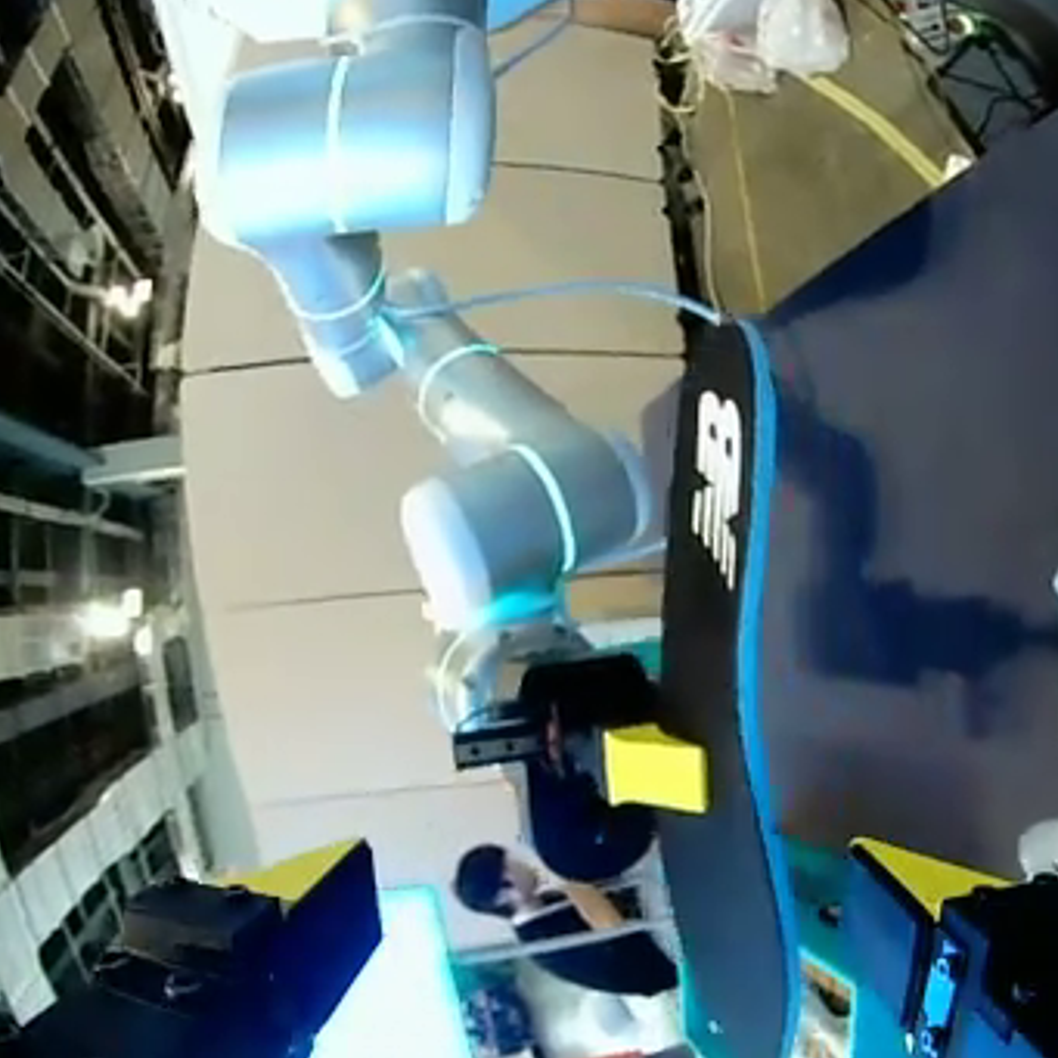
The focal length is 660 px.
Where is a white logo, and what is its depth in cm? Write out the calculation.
Pixel: (721, 432)
Opposite edges: (716, 395), (716, 560)
Size in pixels = 560 - 395 = 165 px
Actual size ≈ 4.9 cm
Depth = focal length * actual size / size in pixels = 660 * 4.9 / 165 = 19.6 cm
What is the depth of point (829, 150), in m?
1.521
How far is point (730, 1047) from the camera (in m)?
0.207
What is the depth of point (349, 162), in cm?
27.8
